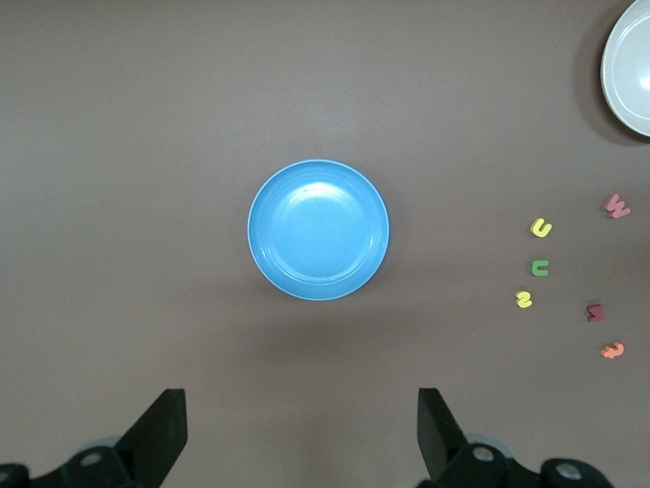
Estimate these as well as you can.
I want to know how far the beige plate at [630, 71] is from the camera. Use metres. About 0.532 metres
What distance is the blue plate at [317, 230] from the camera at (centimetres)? About 56.9 centimetres
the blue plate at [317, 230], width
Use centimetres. About 19.9 centimetres
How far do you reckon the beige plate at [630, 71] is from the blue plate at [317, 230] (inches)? About 18.9 inches
